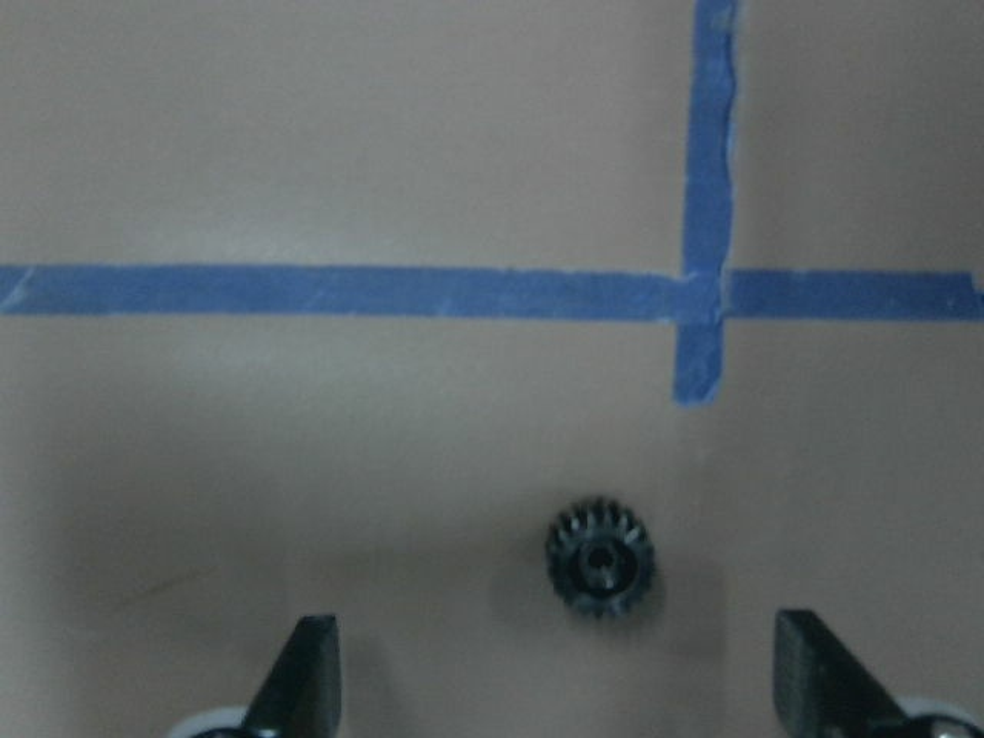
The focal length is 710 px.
**Question:** Measure the width of the gear from the image.
**Answer:** 0.022 m

**Question:** What distance is the gear from the camera at?
**Answer:** It's roughly 0.147 m from the lens.

